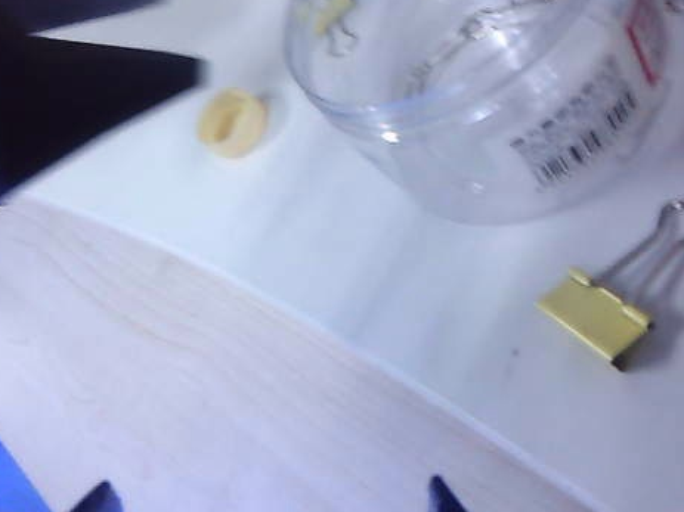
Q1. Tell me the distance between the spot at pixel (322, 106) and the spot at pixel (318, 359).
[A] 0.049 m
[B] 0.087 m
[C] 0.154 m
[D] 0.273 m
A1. [C]

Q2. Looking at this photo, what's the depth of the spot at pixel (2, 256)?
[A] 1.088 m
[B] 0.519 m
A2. [B]

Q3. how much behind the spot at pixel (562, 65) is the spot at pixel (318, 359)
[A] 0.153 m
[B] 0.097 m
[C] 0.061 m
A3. [A]

